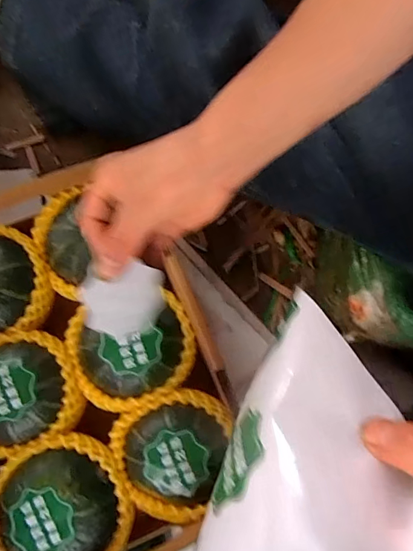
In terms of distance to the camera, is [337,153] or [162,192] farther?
[337,153]

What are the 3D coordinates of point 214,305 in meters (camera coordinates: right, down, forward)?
(0.009, 0.034, 0.450)

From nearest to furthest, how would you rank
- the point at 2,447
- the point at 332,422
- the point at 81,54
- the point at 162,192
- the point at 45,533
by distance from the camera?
the point at 332,422 < the point at 162,192 < the point at 45,533 < the point at 2,447 < the point at 81,54

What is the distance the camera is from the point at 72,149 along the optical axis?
23.35 inches

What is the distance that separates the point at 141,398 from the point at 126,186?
0.20 m

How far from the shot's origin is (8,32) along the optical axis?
54.0 centimetres

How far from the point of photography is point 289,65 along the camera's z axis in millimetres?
267

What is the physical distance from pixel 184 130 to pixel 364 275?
9.97 inches

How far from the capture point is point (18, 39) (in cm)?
53.4

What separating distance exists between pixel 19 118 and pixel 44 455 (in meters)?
0.49

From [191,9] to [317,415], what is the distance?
0.39 metres

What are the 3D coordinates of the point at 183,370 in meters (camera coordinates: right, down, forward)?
(-0.022, 0.091, 0.377)

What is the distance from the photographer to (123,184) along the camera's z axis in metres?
0.27

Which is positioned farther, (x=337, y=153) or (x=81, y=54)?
(x=81, y=54)

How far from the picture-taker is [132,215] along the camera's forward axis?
0.861 ft

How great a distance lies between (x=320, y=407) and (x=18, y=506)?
0.28 metres

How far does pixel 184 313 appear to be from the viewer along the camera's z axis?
39.2 centimetres

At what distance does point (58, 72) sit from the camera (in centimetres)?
52.3

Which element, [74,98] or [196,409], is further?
[74,98]

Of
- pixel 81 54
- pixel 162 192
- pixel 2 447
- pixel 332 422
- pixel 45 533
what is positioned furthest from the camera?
pixel 81 54

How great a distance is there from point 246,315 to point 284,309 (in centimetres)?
10.2

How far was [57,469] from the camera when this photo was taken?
33.5 centimetres

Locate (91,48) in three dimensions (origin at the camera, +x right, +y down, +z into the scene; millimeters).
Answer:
(-137, -269, 486)
